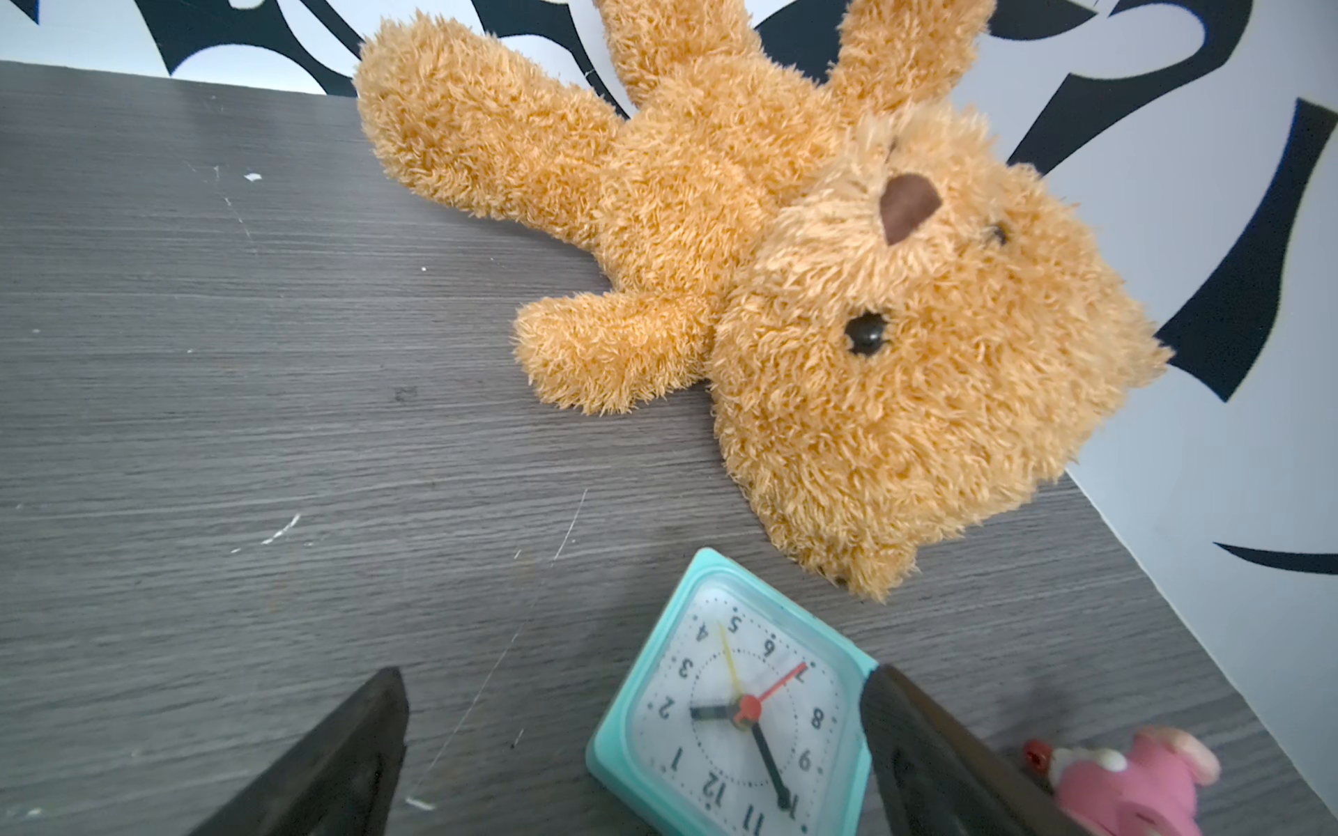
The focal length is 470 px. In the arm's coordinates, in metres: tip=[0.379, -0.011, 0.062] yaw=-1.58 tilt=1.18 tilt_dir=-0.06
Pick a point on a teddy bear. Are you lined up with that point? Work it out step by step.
Teddy bear: pixel (834, 290)
Spot straight below the gripper: (636, 712)
Gap right in the picture ~ 0.048 m
Gap up in the picture ~ 0.089 m
Picture right, in the arm's axes = (cos(yaw), sin(yaw)) = (cos(-1.58), sin(-1.58)) = (-0.009, -1.000)
Picture up, in the arm's axes = (-sin(yaw), cos(yaw)) = (1.000, -0.009)
Move = gap right * picture right + gap up * picture up = 0.048 * (-0.009, -1.000) + 0.089 * (1.000, -0.009) = (0.089, -0.049) m
Target = tip + move = (0.379, -0.011) + (0.089, -0.049) = (0.468, -0.060) m
Length of the move = sqrt(0.089**2 + (-0.049)**2) = 0.102 m
Lined up (within 0.02 m)? 0.102 >= 0.02, so no
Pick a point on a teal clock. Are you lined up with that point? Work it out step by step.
Teal clock: pixel (739, 709)
Spot straight below the gripper: (636, 712)
Gap right in the picture ~ 0.025 m
Gap up in the picture ~ 0.001 m
Picture right, in the arm's axes = (cos(yaw), sin(yaw)) = (cos(-1.58), sin(-1.58)) = (-0.009, -1.000)
Picture up, in the arm's axes = (-sin(yaw), cos(yaw)) = (1.000, -0.009)
Move = gap right * picture right + gap up * picture up = 0.025 * (-0.009, -1.000) + 0.001 * (1.000, -0.009) = (0.001, -0.025) m
Target = tip + move = (0.379, -0.011) + (0.001, -0.025) = (0.380, -0.036) m
Length of the move = sqrt(0.001**2 + (-0.025)**2) = 0.025 m
Lined up (within 0.02 m)? 0.025 >= 0.02, so no
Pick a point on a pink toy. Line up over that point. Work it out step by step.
Pink toy: pixel (1131, 782)
Spot straight below the gripper: (636, 712)
Gap right in the picture ~ 0.132 m
Gap up in the picture ~ -0.009 m
Picture right, in the arm's axes = (cos(yaw), sin(yaw)) = (cos(-1.58), sin(-1.58)) = (-0.009, -1.000)
Picture up, in the arm's axes = (-sin(yaw), cos(yaw)) = (1.000, -0.009)
Move = gap right * picture right + gap up * picture up = 0.132 * (-0.009, -1.000) + (-0.009) * (1.000, -0.009) = (-0.010, -0.132) m
Target = tip + move = (0.379, -0.011) + (-0.010, -0.132) = (0.369, -0.143) m
Length of the move = sqrt((-0.010)**2 + (-0.132)**2) = 0.132 m
Lined up before moving (within 0.02 m)? 0.132 >= 0.02, so no
